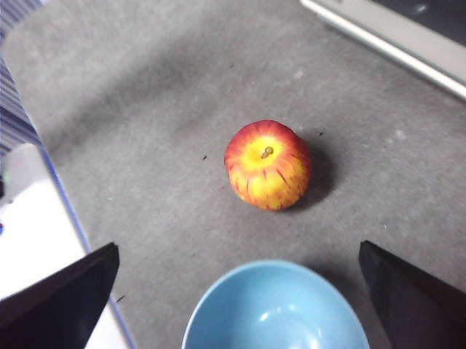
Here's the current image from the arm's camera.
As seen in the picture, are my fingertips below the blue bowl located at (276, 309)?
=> No.
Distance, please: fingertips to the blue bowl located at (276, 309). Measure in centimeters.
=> I estimate 16 centimeters.
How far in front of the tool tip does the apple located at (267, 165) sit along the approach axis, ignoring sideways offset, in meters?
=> 0.14 meters.
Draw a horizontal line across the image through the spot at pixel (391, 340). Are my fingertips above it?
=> Yes.
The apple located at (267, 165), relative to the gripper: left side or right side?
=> Hmm, right.
